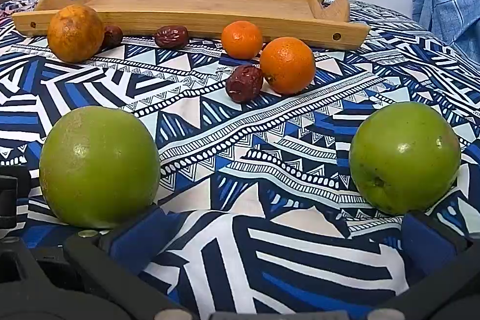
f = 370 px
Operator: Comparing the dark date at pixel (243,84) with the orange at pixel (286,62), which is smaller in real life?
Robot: dark date
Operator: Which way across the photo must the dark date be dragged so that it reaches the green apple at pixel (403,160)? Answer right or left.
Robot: right
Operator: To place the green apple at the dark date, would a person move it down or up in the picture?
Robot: up
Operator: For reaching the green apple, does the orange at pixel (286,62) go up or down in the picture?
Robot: down
